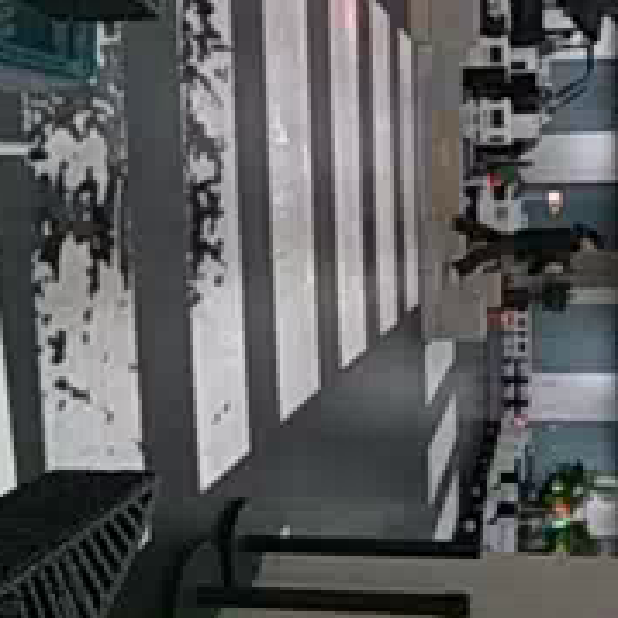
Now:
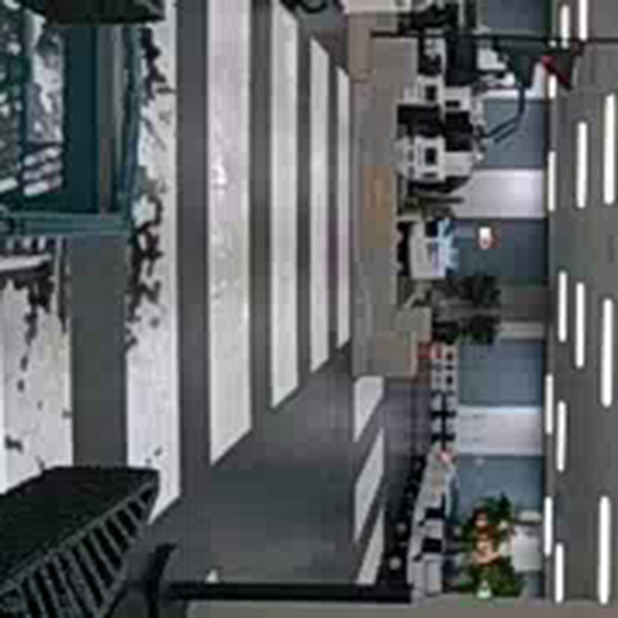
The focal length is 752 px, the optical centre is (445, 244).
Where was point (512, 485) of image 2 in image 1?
[587, 451]
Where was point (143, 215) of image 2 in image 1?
[202, 173]
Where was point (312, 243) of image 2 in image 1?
[377, 206]
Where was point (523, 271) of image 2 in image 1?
[594, 235]
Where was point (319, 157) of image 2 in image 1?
[382, 116]
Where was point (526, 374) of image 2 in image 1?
[600, 340]
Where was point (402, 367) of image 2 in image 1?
[472, 329]
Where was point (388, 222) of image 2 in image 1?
[455, 186]
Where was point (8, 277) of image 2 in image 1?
[68, 231]
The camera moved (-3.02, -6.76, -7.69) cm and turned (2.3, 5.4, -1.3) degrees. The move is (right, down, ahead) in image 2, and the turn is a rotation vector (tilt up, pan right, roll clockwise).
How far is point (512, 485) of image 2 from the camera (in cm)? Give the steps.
Same point in image 1: (587, 451)
Lens distortion: small
Without the rotation = (587, 451) rotated by (-2.3, -5.4, 1.3) degrees = (511, 483)
Parallax in y = 483 − 485 = -2 px, too small to triangulate
Estimated depth ≈ 1317.8 cm
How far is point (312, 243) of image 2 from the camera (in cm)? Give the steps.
Same point in image 1: (377, 206)
Lens distortion: small
Without the rotation = (377, 206) rotated by (-2.3, -5.4, 1.3) degrees = (305, 234)
Parallax in y = 234 − 243 = -9 px, too small to triangulate
Estimated depth ≈ 500.5 cm
